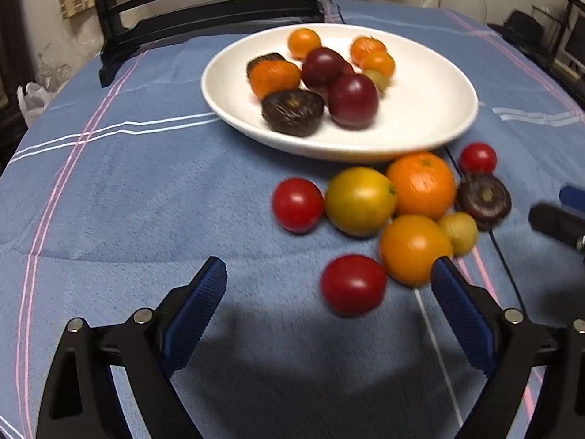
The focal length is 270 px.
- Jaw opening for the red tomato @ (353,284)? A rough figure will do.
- 3 cm
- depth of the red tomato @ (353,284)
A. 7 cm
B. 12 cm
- B
